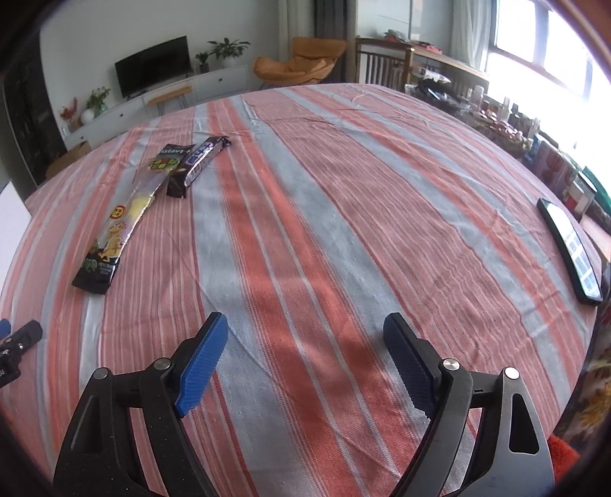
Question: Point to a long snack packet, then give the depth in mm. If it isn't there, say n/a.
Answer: (119, 225), 167 mm

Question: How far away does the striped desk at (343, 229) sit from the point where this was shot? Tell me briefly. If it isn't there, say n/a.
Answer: Looking through the camera, the striped desk at (343, 229) is about 174 mm away.

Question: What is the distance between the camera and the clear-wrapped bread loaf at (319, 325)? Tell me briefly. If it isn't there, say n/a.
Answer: n/a

